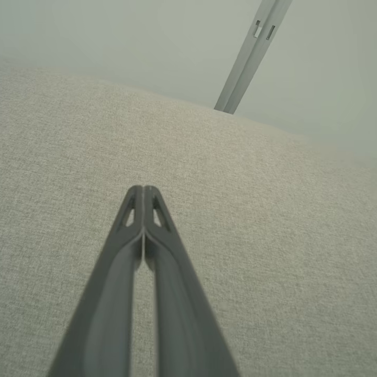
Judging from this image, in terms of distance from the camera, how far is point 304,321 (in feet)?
0.692

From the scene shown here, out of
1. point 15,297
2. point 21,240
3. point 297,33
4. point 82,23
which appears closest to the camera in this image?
point 15,297

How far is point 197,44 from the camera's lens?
67.7cm

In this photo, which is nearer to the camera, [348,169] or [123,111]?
[123,111]

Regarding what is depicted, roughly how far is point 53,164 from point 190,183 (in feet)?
0.447

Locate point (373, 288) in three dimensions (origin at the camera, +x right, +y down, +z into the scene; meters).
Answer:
(0.165, 0.090, 0.262)

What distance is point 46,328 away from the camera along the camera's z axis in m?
0.140

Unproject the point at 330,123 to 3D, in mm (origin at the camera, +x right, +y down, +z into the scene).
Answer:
(440, -208, 888)

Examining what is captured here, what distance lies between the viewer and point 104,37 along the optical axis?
63.1 centimetres

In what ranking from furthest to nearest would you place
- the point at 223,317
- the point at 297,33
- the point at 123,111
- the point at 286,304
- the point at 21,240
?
1. the point at 297,33
2. the point at 123,111
3. the point at 286,304
4. the point at 223,317
5. the point at 21,240

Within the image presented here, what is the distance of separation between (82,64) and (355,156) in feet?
2.221

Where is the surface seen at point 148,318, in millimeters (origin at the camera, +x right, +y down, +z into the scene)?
(-25, 85, 168)

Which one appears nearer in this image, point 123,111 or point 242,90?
point 123,111

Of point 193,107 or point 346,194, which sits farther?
point 193,107

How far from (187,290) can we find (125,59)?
741 millimetres

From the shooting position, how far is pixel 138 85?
28.53 inches

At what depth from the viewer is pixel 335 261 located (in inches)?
10.45

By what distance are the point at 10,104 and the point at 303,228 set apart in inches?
13.70

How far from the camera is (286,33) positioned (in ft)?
2.288

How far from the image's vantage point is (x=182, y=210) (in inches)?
9.36

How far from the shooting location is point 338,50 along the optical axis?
2.432 feet

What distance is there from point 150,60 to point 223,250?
2.069ft

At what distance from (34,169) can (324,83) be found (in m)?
0.840
